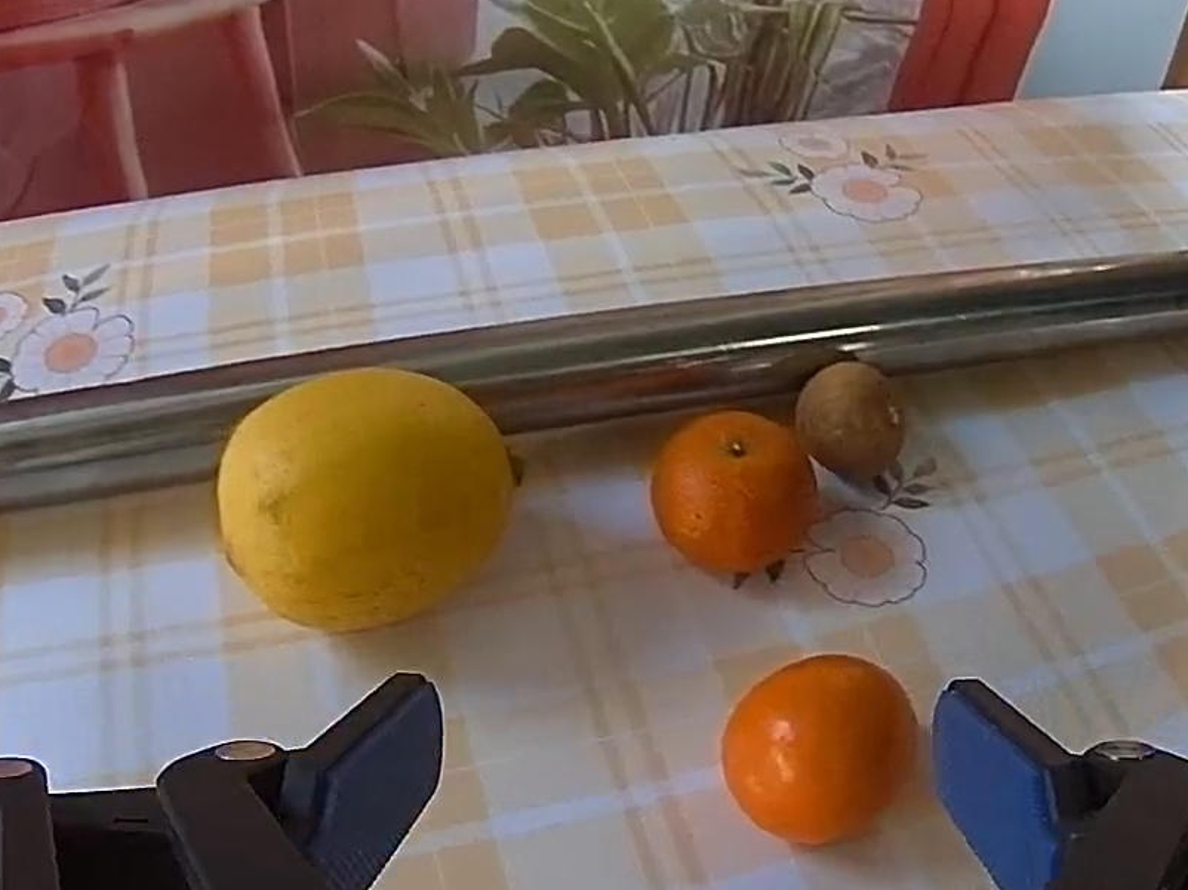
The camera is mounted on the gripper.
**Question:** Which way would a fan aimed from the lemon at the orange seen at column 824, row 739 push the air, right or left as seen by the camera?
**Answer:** right

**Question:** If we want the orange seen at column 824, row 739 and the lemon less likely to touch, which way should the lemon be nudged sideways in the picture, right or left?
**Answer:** left

